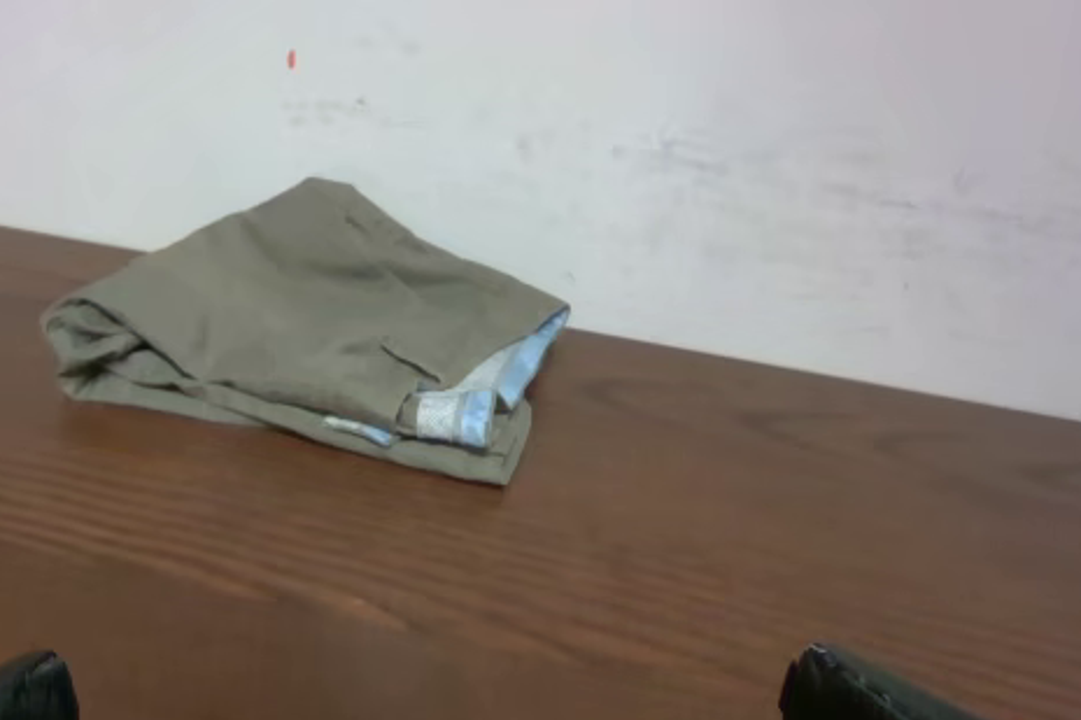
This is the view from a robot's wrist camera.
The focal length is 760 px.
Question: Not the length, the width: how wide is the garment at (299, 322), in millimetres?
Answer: 262 mm

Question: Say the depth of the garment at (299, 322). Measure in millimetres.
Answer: 484 mm

